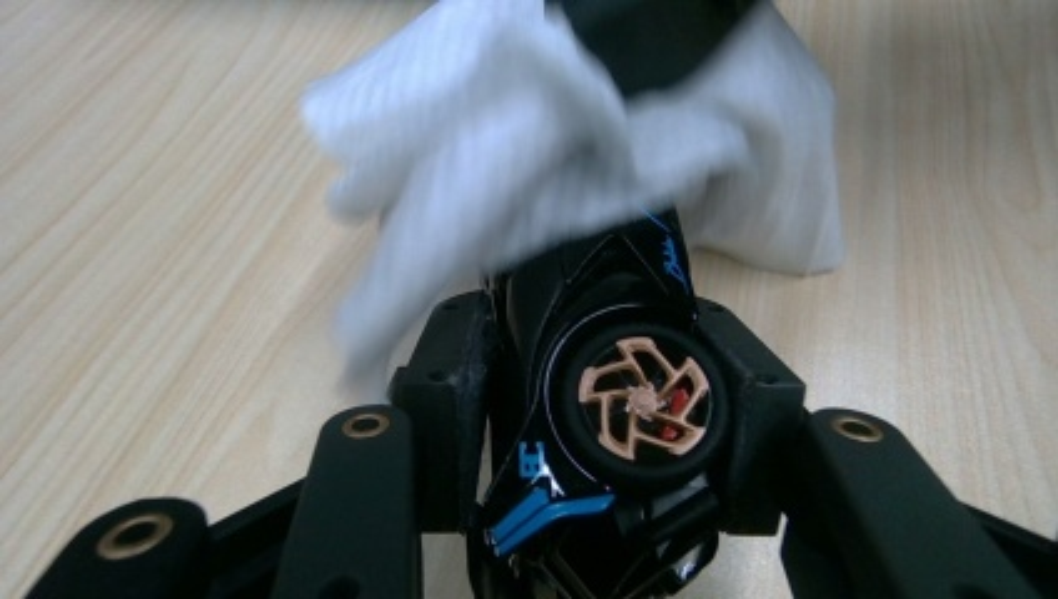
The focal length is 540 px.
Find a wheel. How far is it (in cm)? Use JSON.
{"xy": [637, 403], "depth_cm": 7.4}
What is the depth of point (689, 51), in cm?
9.2
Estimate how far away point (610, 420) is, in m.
0.074
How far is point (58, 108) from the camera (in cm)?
21.6
